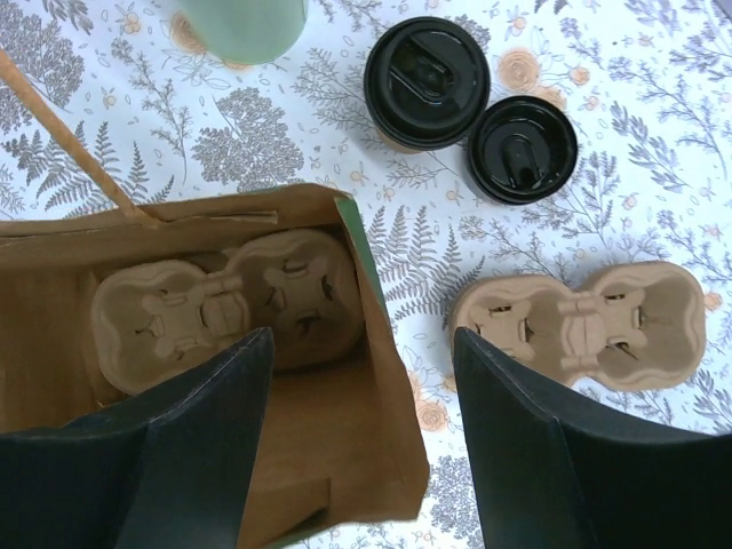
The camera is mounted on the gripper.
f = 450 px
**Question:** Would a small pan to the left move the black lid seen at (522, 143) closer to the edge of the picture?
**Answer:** yes

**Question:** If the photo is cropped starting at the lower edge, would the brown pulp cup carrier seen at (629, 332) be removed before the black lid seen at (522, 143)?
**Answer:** yes

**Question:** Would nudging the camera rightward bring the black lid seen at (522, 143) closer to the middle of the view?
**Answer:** yes

